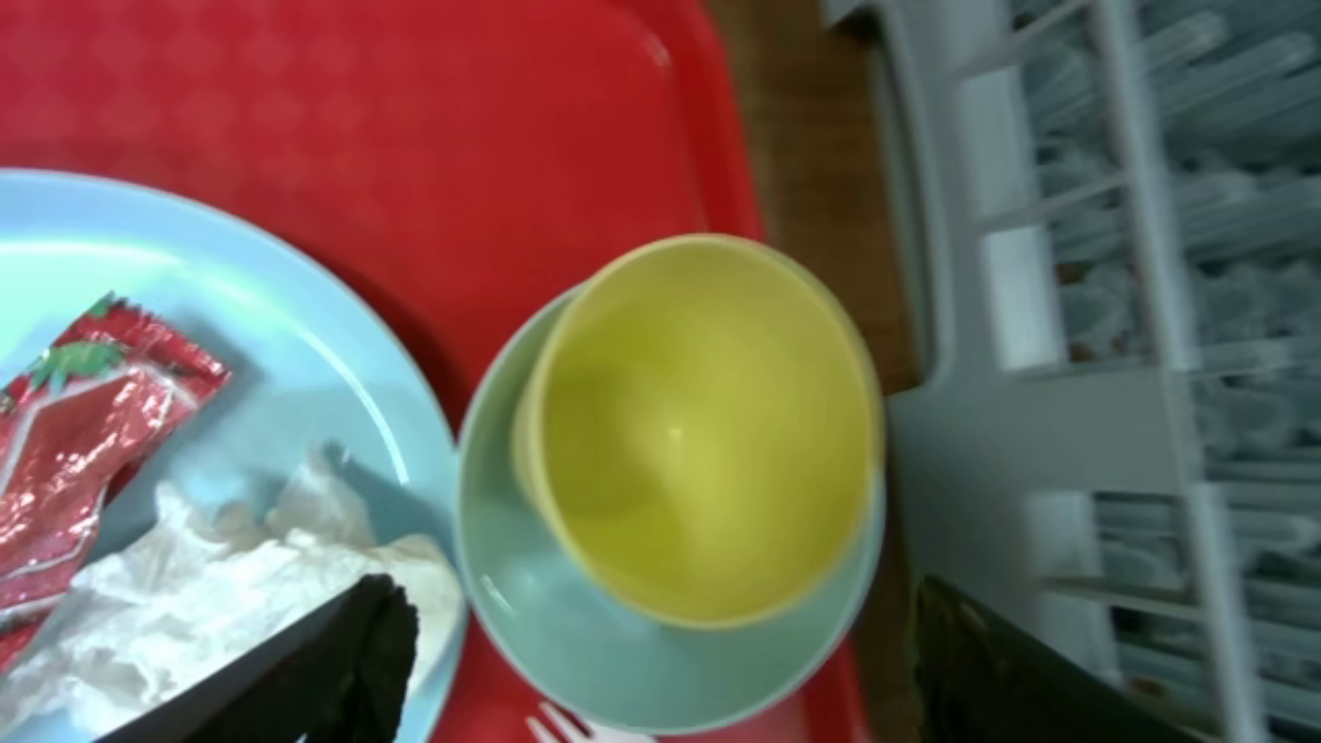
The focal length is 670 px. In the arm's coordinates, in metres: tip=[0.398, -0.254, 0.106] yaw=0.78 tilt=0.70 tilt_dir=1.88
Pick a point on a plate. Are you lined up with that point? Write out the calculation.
Plate: pixel (104, 236)
Going straight down, the gripper lands at: (600, 581)
Gap right in the picture: about -0.106 m
Gap up in the picture: about 0.074 m
Picture right, in the arm's axes = (cos(yaw), sin(yaw)) = (cos(0.78), sin(0.78)) = (0.711, 0.703)
Picture up, in the arm's axes = (-sin(yaw), cos(yaw)) = (-0.703, 0.711)
Move = gap right * picture right + gap up * picture up = -0.106 * (0.711, 0.703) + 0.074 * (-0.703, 0.711) = (-0.127, -0.022) m
Goal = tip + move = (0.398, -0.254) + (-0.127, -0.022) = (0.271, -0.276) m
Length of the move = sqrt((-0.127)^2 + (-0.022)^2) = 0.129 m
Lined up (within 0.02 m)? 0.129 >= 0.02, so no
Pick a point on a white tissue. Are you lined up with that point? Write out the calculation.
White tissue: pixel (180, 601)
Going straight down, the gripper lands at: (600, 581)
Gap right in the picture: about -0.075 m
Gap up in the picture: about -0.007 m
Picture right, in the arm's axes = (cos(yaw), sin(yaw)) = (cos(0.78), sin(0.78)) = (0.711, 0.703)
Picture up, in the arm's axes = (-sin(yaw), cos(yaw)) = (-0.703, 0.711)
Move = gap right * picture right + gap up * picture up = -0.075 * (0.711, 0.703) + (-0.007) * (-0.703, 0.711) = (-0.048, -0.058) m
Goal = tip + move = (0.398, -0.254) + (-0.048, -0.058) = (0.350, -0.312) m
Length of the move = sqrt((-0.048)^2 + (-0.058)^2) = 0.075 m
Lined up (within 0.02 m)? 0.075 >= 0.02, so no
